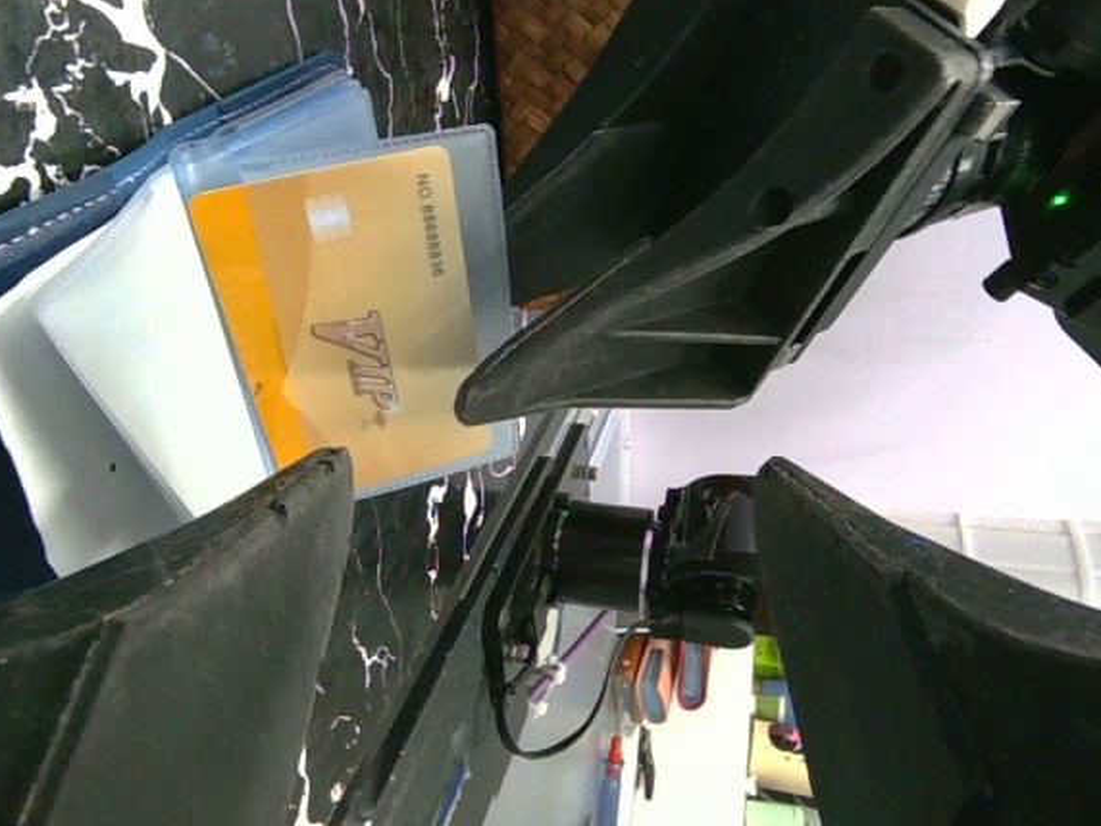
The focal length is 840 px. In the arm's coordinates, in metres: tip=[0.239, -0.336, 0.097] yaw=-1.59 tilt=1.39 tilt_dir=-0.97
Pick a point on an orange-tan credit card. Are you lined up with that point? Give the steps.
Orange-tan credit card: at (341, 314)
Spot straight below the gripper: (211, 440)
Offset right in the image ≈ 0.034 m
Offset up in the image ≈ 0.020 m
Image right, in the arm's axes = (cos(yaw), sin(yaw)) = (cos(-1.59), sin(-1.59)) = (-0.019, -1.000)
Image up, in the arm's axes = (-sin(yaw), cos(yaw)) = (1.000, -0.019)
Move = offset right × image right + offset up × image up = 0.034 × (-0.019, -1.000) + 0.020 × (1.000, -0.019) = (0.019, -0.034) m
New position = tip + move = (0.239, -0.336) + (0.019, -0.034) = (0.258, -0.370) m
Distance to move = √(0.019² + (-0.034)²) = 0.039 m
Lined up (within 0.02 m)? 0.039 ≥ 0.02, so no
